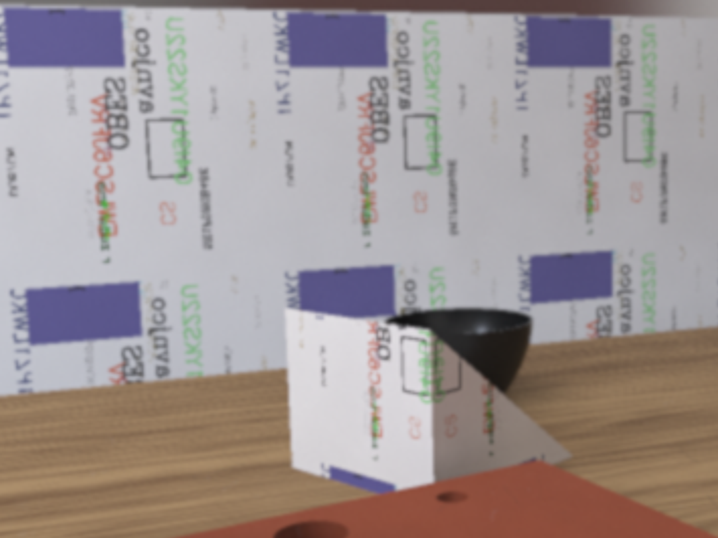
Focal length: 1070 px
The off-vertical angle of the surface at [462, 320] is 9°.
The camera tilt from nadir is 83°.
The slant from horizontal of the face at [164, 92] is 90°.
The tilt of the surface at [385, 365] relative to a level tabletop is 90°.
